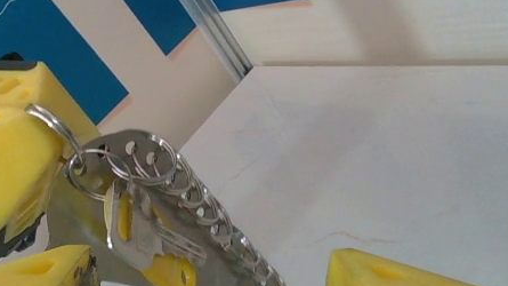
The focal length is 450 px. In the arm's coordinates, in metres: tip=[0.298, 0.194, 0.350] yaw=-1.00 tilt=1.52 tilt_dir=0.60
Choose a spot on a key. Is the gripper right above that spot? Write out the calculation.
Key: pixel (151, 244)
Where the gripper would land: below the picture
Offset right in the picture: about -0.028 m
Offset up in the picture: about 0.030 m
Picture right, in the arm's axes = (cos(yaw), sin(yaw)) = (cos(-1.00), sin(-1.00)) = (0.540, -0.841)
Picture up, in the arm's axes = (-sin(yaw), cos(yaw)) = (0.841, 0.540)
Move = offset right * picture right + offset up * picture up = -0.028 * (0.540, -0.841) + 0.030 * (0.841, 0.540) = (0.010, 0.040) m
Goal = tip + move = (0.298, 0.194) + (0.010, 0.040) = (0.308, 0.234) m
Distance to move = sqrt(0.010^2 + 0.040^2) = 0.041 m
Lined up (within 0.02 m)? 0.041 >= 0.02, so no
